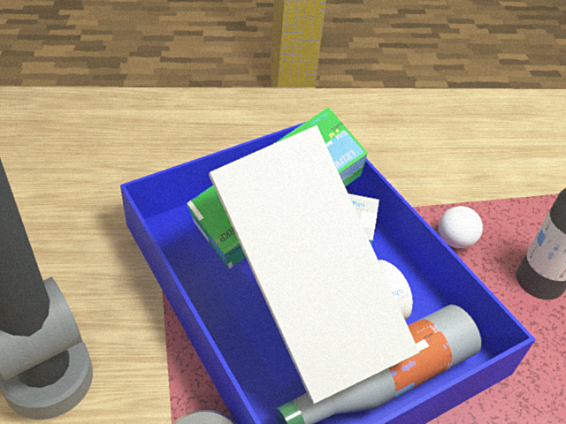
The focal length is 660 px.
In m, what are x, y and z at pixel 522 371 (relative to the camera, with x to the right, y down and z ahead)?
(0.268, 0.179, 0.756)

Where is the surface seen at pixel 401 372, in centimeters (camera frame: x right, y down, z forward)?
(12.0, 16.3, 68.0)

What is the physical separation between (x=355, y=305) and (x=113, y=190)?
0.411 m

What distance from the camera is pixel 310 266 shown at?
2.102 feet

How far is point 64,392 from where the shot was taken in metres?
0.660

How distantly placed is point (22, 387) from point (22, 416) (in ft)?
0.126

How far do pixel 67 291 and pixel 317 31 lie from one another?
4.411 feet

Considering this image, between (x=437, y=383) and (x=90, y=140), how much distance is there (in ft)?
1.910

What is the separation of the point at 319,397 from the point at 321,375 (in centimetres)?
2.1

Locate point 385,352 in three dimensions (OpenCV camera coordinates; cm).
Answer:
(9.9, 13.6, 64.6)

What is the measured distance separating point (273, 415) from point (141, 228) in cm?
26.4

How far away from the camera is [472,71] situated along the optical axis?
2.405 metres

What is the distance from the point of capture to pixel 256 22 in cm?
253.2

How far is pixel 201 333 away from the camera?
68.6cm

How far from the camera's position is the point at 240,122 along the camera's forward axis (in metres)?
1.009

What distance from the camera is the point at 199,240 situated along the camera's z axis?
84.5 cm

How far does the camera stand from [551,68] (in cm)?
245.0

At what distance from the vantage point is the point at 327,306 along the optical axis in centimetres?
64.1
